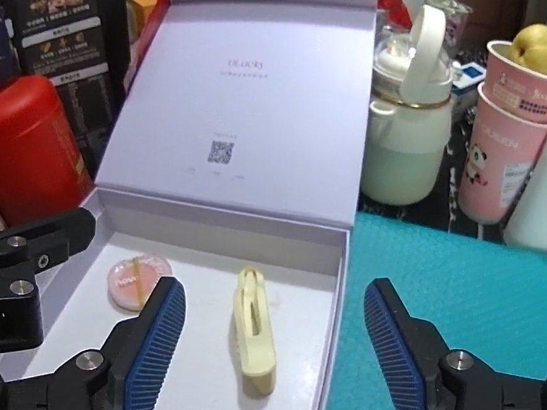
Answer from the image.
Operator: Suppose the cream hair clip is rotated so it points at the white kettle-like bottle @ (407,120). Does it then point right or left in the camera's view?
Robot: right
Operator: Turn this picture upside down. Is the round pink compact then on the right or left of the white kettle-like bottle @ (407,120)?
Robot: right
Operator: Which way, left or right in the image, would the cream hair clip be shoved if the round pink compact were pushed straight into it?
Robot: right
Operator: Trimming the image from the top edge downward, which of the white kettle-like bottle @ (407,120) or the round pink compact stays visible longer?
Robot: the round pink compact
Operator: After turning the picture upside down, would the cream hair clip end up nearer the top edge than the white kettle-like bottle @ (407,120)?
Robot: yes
